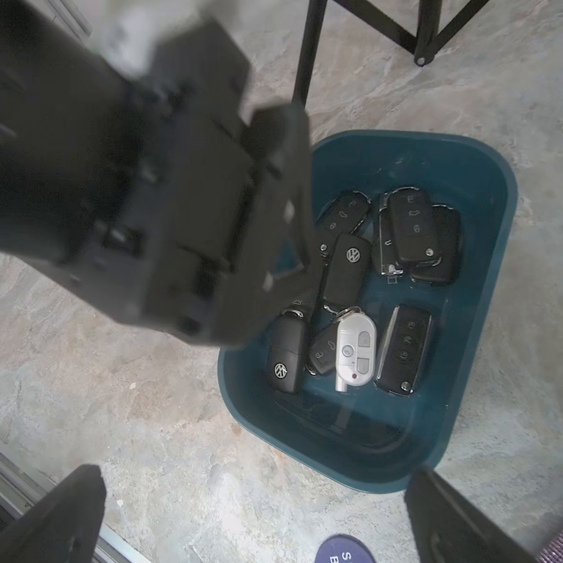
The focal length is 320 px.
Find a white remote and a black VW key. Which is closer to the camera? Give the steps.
White remote: at (357, 333), depth ≈ 25.9 cm
Black VW key: at (345, 216), depth ≈ 30.6 cm
Depths: 25.9 < 30.6
Closer to the camera: white remote
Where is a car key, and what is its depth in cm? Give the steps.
Pixel: (407, 335)
Endpoints: (393, 393), (413, 307)
Size in the image = √((413 − 393)² + (393 − 307)²) = 88 px
Actual size ≈ 6.7 cm
Depth = focal length × actual size ÷ size in the image = 320 × 6.7 ÷ 88 = 24.4 cm
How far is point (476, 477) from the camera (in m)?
0.23
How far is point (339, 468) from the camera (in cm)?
21.4
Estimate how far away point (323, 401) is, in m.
0.28
